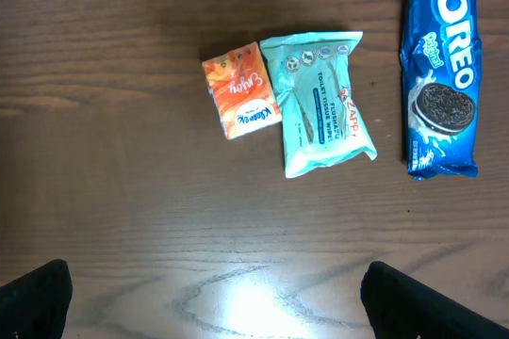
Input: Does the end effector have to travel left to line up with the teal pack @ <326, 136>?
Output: No
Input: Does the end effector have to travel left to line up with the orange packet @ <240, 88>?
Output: No
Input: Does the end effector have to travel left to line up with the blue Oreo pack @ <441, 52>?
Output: No
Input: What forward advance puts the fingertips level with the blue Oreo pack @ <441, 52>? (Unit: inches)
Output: 8.3in
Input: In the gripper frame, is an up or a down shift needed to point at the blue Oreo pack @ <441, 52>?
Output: Up
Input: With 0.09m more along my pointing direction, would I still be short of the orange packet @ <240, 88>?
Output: Yes
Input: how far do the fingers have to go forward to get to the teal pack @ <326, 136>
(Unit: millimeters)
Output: 174mm
